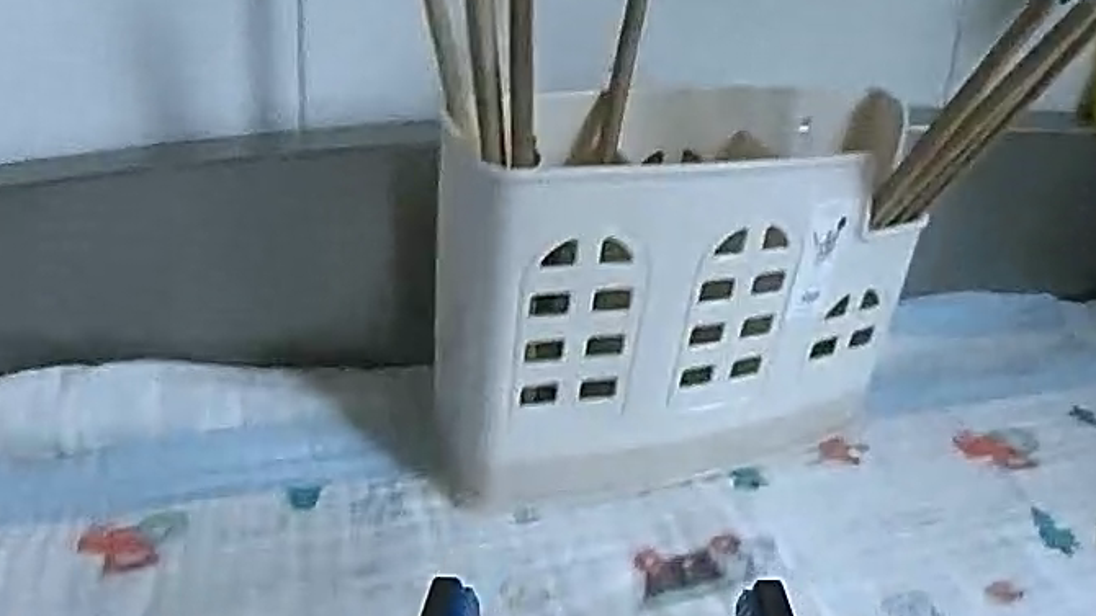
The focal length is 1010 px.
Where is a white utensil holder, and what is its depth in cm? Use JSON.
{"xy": [638, 321], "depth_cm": 35.0}
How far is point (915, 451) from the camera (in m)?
0.437
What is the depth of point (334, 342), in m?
0.427
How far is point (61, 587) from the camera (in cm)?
31.5
